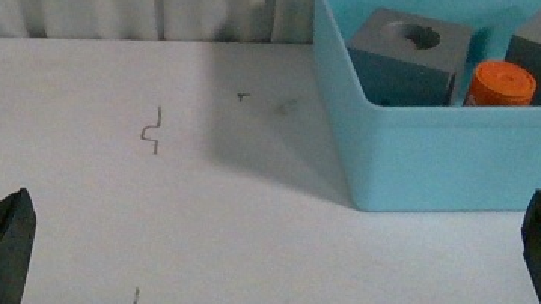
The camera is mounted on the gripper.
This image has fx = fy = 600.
> Estimate the left/right move needed to align the gripper with the orange cylinder. (in cm) Reply in plain English.
Approximately 21.8 cm to the right.
> Give the straight-line distance between the cube seen at column 409, row 56 and the tool tip. (in cm) Reply in plain English.
The cube seen at column 409, row 56 is 41.9 cm away.
> By how much should the gripper move forward to bring its tips level with the orange cylinder? (in cm) Reply in plain English.
Approx. 32.0 cm.
> Say whether the arm needs to shift left or right to align with the blue box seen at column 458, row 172. Reply in plain English.
I'm going with right.
> Please estimate how far the blue box lies ahead of the gripper tips along its pointing axis. (in cm) Reply in plain English.
Something like 26.0 cm.
